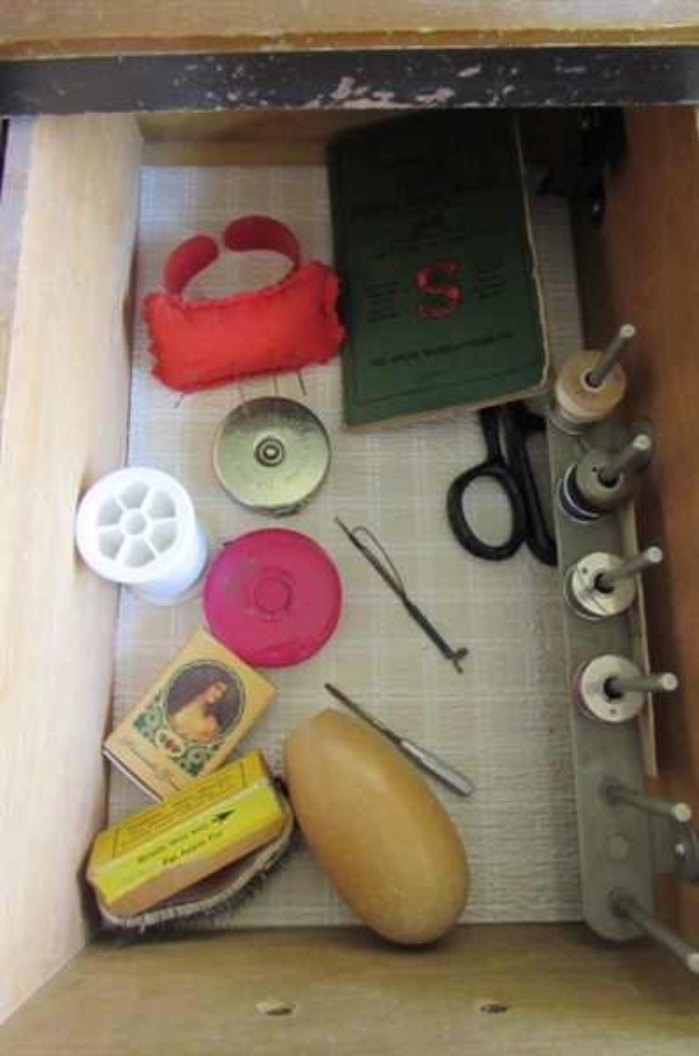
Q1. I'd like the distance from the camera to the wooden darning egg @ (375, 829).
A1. 28.3 inches

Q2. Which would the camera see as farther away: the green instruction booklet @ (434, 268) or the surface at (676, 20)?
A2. The green instruction booklet @ (434, 268)

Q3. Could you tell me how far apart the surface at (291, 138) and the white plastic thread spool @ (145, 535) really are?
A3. 11.2 inches

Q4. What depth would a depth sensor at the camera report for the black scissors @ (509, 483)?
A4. 33.4 inches

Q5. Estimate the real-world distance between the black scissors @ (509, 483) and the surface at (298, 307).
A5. 6.3 inches

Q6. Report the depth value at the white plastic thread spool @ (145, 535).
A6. 30.6 inches

